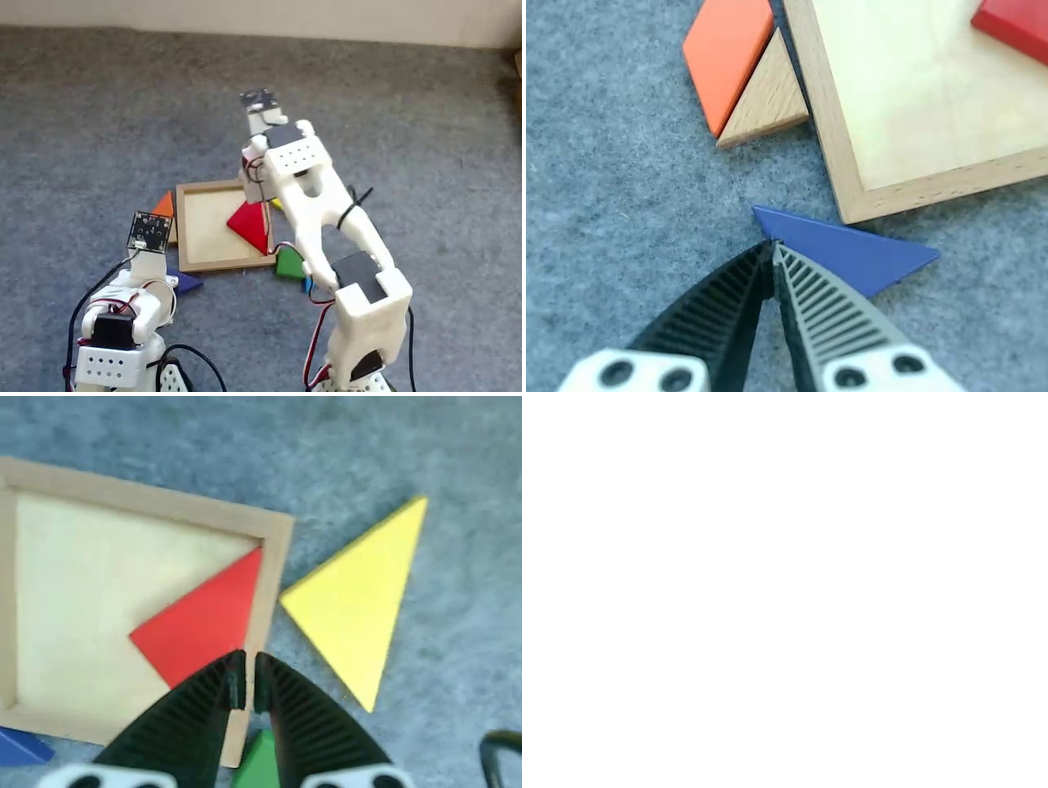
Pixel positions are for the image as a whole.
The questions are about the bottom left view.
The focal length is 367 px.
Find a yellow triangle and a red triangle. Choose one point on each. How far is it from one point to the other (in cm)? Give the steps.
Yellow triangle: pixel (359, 613), depth ≈ 15.0 cm
Red triangle: pixel (200, 625), depth ≈ 15.2 cm
Gap in the image plane ≈ 6.6 cm
Depth gap = 15.2 − 15.0 = 0.2 cm
Straight-line distance = √(gap in the image plane² + depth gap²) = √(6.6² + 0.2²) = 6.6 cm
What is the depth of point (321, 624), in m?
0.151
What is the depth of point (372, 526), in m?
0.148
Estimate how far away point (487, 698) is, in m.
0.167
